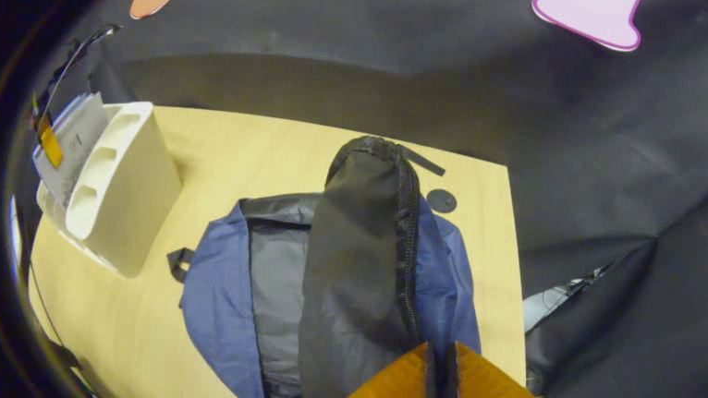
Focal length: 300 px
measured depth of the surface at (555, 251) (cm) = 70.3
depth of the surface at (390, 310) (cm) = 13.9
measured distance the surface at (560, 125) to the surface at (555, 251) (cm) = 46.1
